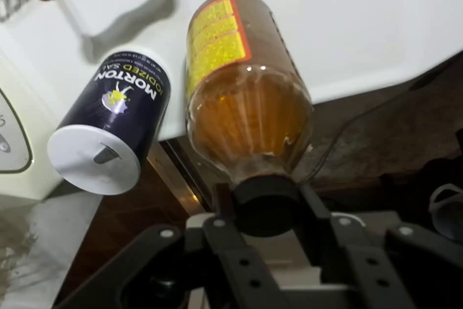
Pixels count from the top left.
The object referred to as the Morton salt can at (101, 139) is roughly 15.0 cm long.
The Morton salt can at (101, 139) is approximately 7.8 cm in width.
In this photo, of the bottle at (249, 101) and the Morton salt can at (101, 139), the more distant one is the Morton salt can.
